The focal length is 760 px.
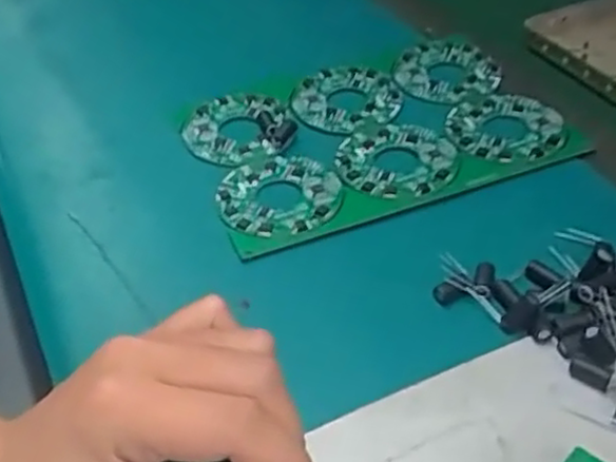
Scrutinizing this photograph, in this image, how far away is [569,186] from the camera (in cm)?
41.1

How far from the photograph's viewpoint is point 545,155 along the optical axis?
433 millimetres

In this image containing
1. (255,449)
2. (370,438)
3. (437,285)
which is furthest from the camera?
(437,285)

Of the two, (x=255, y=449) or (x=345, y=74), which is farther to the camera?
(x=345, y=74)

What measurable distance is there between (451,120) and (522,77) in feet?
0.24

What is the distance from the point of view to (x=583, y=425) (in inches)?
12.13

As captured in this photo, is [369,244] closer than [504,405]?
No

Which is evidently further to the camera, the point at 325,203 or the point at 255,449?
the point at 325,203

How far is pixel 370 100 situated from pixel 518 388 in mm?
224

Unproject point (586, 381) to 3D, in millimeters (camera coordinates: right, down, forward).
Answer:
(118, 63, 323)

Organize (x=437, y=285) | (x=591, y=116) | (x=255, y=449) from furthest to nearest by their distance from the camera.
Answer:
(x=591, y=116) > (x=437, y=285) > (x=255, y=449)

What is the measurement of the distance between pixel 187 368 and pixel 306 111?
253 millimetres

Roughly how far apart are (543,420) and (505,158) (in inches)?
6.73

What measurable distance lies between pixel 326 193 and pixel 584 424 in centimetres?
17.8

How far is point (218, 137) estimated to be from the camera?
1.504 ft

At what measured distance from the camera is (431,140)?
44.6cm

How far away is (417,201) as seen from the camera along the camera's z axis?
1.349 feet

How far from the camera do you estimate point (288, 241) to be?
394 millimetres

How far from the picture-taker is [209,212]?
16.44 inches

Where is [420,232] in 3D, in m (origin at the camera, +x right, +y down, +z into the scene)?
(0.058, 0.001, 0.393)

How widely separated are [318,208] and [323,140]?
0.07 meters

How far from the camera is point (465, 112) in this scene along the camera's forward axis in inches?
18.52

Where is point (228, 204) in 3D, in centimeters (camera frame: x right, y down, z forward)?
(-4.3, -1.5, 41.5)
